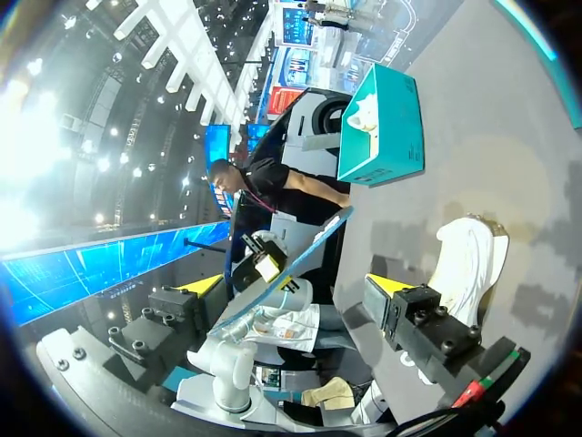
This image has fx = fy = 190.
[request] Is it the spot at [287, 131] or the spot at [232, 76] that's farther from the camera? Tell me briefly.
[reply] The spot at [232, 76] is farther.
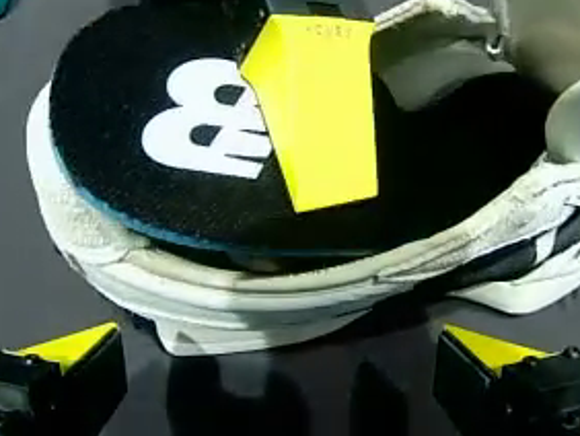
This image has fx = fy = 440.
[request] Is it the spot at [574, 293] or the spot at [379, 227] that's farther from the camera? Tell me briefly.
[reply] The spot at [574, 293] is farther.
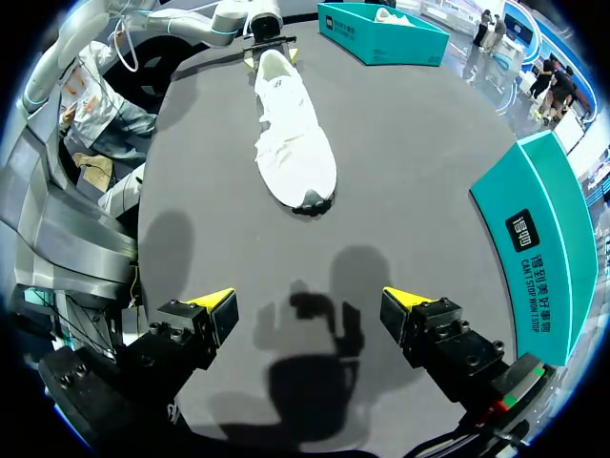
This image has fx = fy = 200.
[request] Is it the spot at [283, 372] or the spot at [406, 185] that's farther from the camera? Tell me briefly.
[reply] The spot at [406, 185] is farther.
